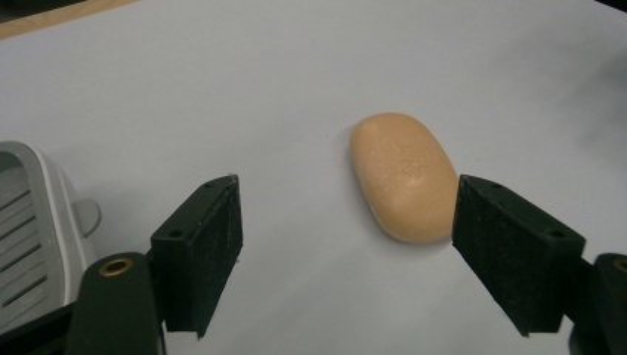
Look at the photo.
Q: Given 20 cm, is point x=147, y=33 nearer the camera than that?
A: Nope.
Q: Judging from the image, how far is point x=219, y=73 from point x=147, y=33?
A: Between point x=219, y=73 and point x=147, y=33, the distance is 9.3 cm.
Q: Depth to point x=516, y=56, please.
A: In this image, the depth of point x=516, y=56 is roughly 28.9 cm.
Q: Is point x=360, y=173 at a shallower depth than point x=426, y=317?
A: Nope.
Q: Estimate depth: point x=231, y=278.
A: Judging by eye, point x=231, y=278 is 17.1 cm from the camera.
